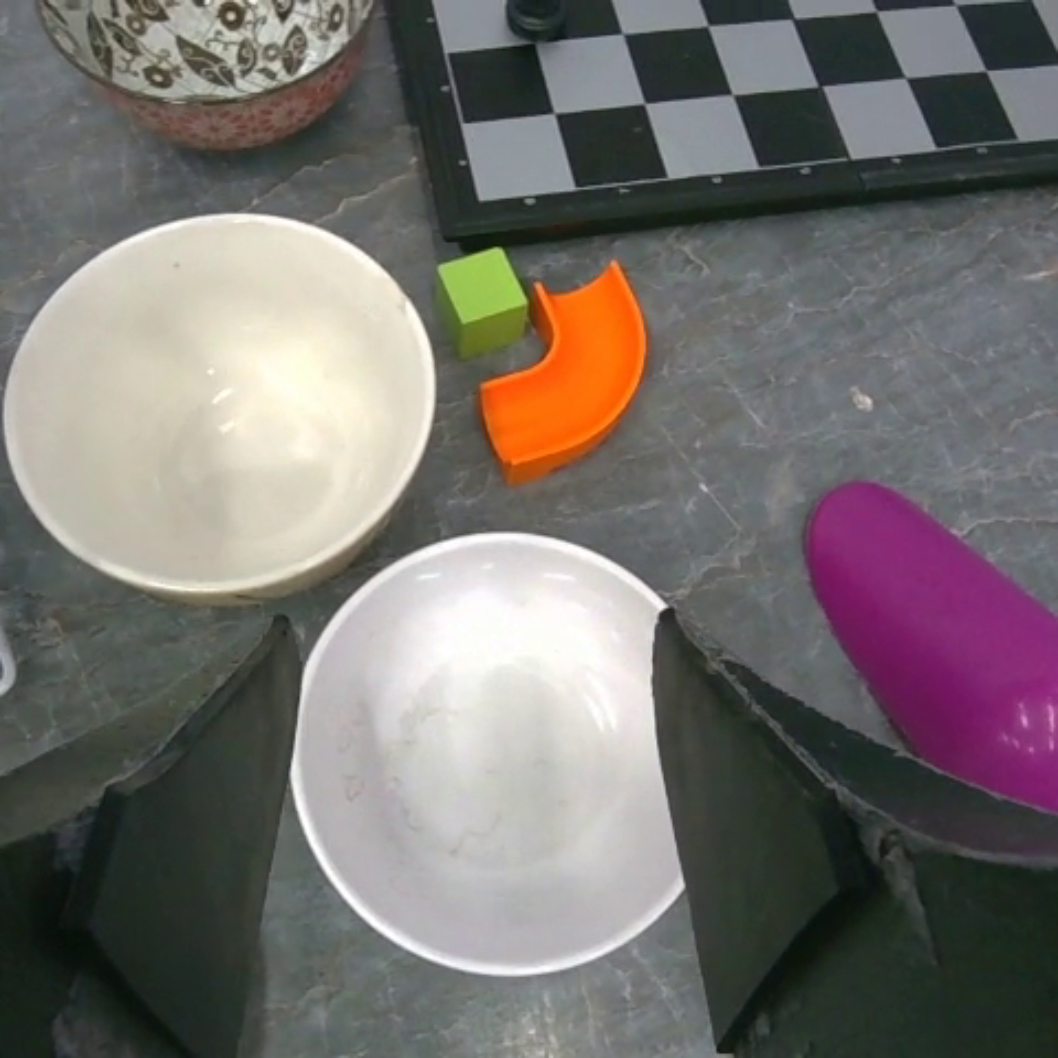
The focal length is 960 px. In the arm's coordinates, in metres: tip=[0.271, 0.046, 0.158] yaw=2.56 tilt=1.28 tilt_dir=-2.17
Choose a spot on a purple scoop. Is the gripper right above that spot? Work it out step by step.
Purple scoop: at (966, 651)
Going straight down, the gripper lands at: (458, 771)
Error right in the picture ≈ 0.149 m
Error up in the picture ≈ 0.032 m
Picture right, in the arm's axes = (cos(yaw), sin(yaw)) = (cos(2.56), sin(2.56)) = (-0.836, 0.549)
Picture up, in the arm's axes = (-sin(yaw), cos(yaw)) = (-0.549, -0.836)
Move = error right · picture right + error up · picture up = 0.149 · (-0.836, 0.549) + 0.032 · (-0.549, -0.836) = (-0.142, 0.055) m
Target = tip + move = (0.271, 0.046) + (-0.142, 0.055) = (0.129, 0.101) m
Length of the move = √((-0.142)² + 0.055²) = 0.152 m
Lined up (within 0.02 m)? 0.152 ≥ 0.02, so no
